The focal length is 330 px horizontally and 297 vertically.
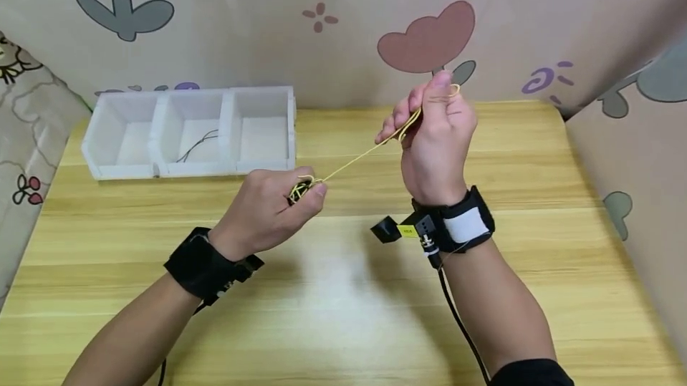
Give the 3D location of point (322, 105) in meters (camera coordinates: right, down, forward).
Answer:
(-0.044, -0.197, 0.688)

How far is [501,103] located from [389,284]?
18.71 inches

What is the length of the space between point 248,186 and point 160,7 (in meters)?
0.335

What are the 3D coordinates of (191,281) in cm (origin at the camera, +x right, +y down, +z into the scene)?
(-14.5, 9.3, 29.5)

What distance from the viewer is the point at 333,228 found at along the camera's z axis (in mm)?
558

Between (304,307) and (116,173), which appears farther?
(116,173)

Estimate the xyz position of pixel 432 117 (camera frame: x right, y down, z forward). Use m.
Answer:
(0.077, -0.072, 0.301)

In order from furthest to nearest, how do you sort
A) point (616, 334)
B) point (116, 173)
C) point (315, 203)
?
1. point (116, 173)
2. point (616, 334)
3. point (315, 203)

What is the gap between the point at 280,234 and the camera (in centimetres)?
30.8

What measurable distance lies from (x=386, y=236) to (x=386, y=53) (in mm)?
364

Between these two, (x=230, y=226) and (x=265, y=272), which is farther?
(x=265, y=272)

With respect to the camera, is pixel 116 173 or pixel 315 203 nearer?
pixel 315 203

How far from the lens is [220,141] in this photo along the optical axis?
55.9 cm

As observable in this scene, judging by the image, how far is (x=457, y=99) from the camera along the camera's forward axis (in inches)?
12.46

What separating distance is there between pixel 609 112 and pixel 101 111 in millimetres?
868

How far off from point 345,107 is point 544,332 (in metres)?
0.543

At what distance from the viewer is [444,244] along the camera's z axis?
33.6 cm

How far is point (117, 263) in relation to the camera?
19.76 inches

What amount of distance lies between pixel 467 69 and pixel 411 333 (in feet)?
1.693

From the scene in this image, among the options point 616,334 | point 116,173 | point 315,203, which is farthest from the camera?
point 116,173

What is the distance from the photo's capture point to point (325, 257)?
531 mm

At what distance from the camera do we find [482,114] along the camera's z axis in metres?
0.692

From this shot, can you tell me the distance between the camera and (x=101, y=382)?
27.9 centimetres
